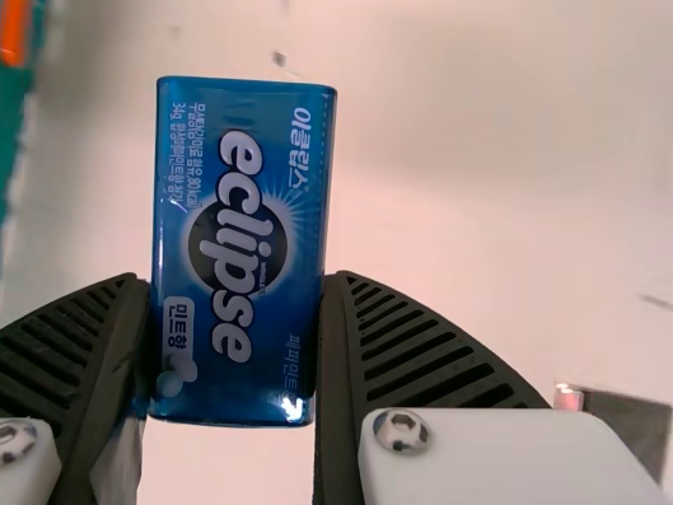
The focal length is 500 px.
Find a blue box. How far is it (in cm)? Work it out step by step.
Position in the image: (244, 145)
Endpoints: (228, 424), (247, 81)
Size in the image = √((247 − 228)² + (424 − 81)²) = 344 px
True size ≈ 7.6 cm
Depth = focal length × true size ÷ size in the image = 500 × 7.6 ÷ 344 = 11.0 cm
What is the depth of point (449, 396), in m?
0.081
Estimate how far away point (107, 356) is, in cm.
9.1
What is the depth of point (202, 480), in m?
0.265
